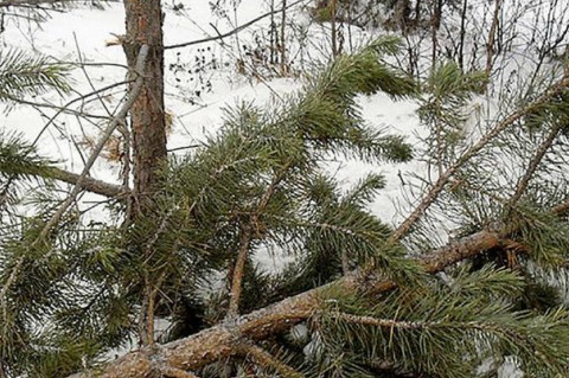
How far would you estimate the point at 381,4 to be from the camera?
435 centimetres

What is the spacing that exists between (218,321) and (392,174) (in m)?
1.37

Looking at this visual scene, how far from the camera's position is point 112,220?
145 centimetres

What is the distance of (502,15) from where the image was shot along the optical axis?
3.85 metres

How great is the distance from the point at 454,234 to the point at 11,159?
1018 mm

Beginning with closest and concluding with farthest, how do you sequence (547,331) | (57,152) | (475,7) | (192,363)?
(547,331)
(192,363)
(57,152)
(475,7)

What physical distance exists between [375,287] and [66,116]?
2.41 m

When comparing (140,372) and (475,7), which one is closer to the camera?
(140,372)

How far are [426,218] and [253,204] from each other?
37 centimetres

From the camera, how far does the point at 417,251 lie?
4.46 feet

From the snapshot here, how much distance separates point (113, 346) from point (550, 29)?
3.44 m

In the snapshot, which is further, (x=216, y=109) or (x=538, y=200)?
(x=216, y=109)

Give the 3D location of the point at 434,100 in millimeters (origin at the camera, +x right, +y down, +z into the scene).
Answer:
(325, -193, 1296)

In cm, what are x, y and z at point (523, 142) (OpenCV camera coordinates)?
(51, -10, 129)

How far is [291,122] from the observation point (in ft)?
3.77

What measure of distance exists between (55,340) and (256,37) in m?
3.38

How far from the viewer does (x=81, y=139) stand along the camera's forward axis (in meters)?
2.86

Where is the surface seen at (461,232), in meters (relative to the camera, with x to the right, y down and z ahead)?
(0.43, 0.11, 1.45)

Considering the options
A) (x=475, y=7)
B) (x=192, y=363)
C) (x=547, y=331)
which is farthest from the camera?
(x=475, y=7)

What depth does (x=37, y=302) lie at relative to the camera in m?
1.02

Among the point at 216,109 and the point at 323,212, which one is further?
the point at 216,109

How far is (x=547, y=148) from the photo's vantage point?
128cm

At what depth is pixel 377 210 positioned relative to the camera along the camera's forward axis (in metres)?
2.21
